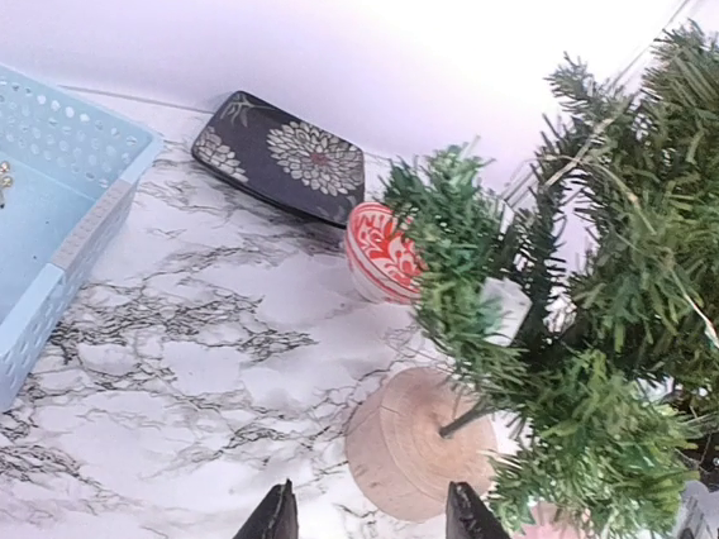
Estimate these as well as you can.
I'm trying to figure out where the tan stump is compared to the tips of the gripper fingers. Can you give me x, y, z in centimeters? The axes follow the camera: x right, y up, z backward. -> (2.1, -6.3, -15.8)
